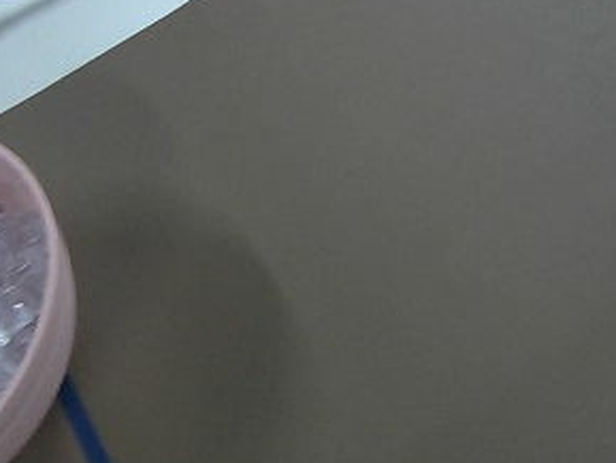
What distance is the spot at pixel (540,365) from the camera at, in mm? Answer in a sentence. Seen from the camera, the spot at pixel (540,365) lies at a depth of 480 mm.
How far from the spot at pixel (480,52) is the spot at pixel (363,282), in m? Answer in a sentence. The real-world distance between the spot at pixel (363,282) and the spot at pixel (480,52) is approximately 0.156 m.
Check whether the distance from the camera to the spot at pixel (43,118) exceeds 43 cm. Yep
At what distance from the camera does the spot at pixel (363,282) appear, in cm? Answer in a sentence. The camera sees the spot at pixel (363,282) at a depth of 51.9 cm.
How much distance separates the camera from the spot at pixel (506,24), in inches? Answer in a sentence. Relative to the camera, the spot at pixel (506,24) sits at a depth of 22.5 in.
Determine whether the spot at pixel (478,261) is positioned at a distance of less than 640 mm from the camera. Yep
